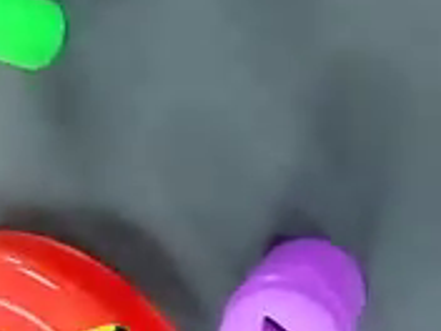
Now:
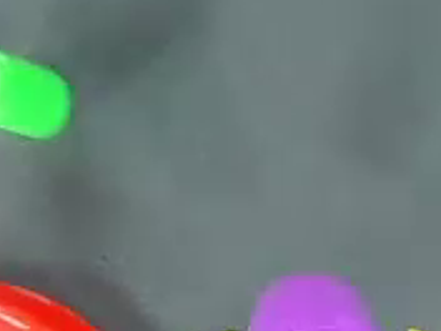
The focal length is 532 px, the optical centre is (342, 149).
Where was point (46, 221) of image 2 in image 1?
[55, 160]
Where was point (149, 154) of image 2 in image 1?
[154, 65]
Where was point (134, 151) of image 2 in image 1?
[138, 66]
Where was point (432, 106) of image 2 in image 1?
out of view
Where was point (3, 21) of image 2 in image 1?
out of view
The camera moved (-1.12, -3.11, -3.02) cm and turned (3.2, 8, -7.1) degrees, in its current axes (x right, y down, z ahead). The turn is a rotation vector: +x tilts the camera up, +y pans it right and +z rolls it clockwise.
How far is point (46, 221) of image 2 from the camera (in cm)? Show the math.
Same point in image 1: (55, 160)
Lens distortion: too large to triangulate
Depth: about 19.4 cm
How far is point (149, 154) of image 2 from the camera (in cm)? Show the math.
Same point in image 1: (154, 65)
Lens distortion: too large to triangulate
Depth: about 19.8 cm
